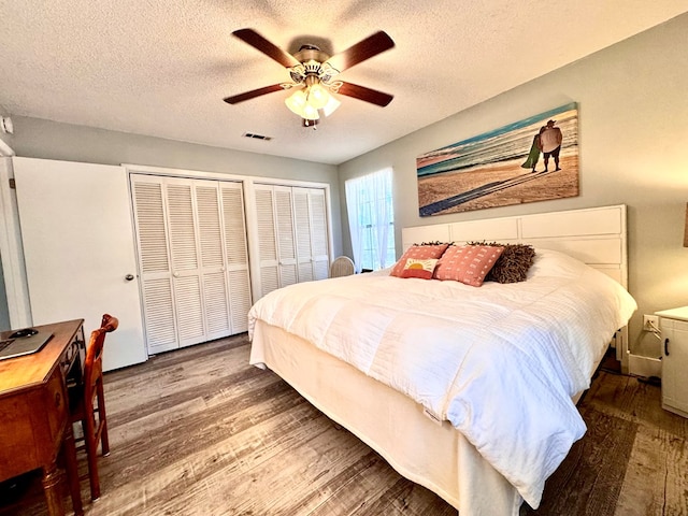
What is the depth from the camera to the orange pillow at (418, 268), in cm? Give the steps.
Opposite edges: (403, 268), (435, 269)
Physical span parallel to the image plane ≈ 26.9 cm
Apparent span = sqrt((435 - 403)^2 + (269 - 268)^2) = 32 px
Focal length ≈ 280 px
Distance = focal length * physical span / apparent span = 280 * 26.9 / 32 = 235.4 cm
